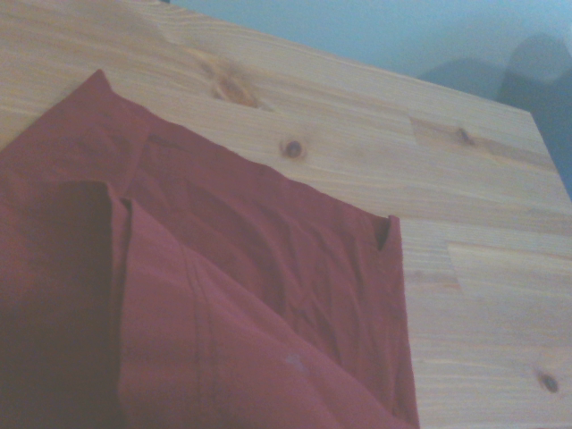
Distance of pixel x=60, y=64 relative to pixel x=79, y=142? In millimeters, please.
In the real scene, pixel x=79, y=142 and pixel x=60, y=64 are separated by 64 millimeters, point to point.
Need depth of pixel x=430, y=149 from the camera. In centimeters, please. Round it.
Looking through the camera, pixel x=430, y=149 is about 48 centimeters away.
